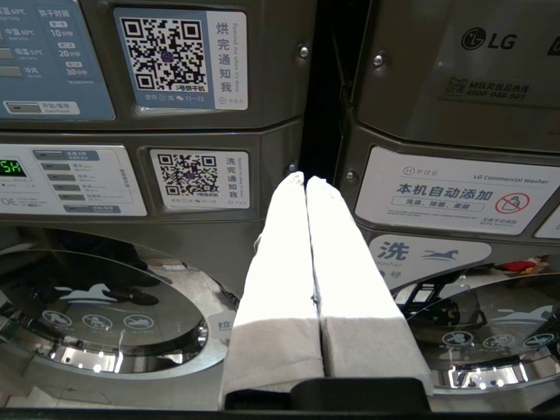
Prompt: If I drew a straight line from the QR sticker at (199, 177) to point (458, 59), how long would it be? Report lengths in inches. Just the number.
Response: 10.4

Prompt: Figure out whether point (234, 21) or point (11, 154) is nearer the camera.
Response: point (234, 21)

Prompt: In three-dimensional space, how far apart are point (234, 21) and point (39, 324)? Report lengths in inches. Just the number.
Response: 27.7

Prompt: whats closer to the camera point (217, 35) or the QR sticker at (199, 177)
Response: point (217, 35)

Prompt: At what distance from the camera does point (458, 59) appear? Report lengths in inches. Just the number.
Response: 11.7

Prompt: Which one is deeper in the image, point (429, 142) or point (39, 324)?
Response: point (39, 324)

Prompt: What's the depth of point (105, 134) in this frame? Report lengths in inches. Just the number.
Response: 14.2

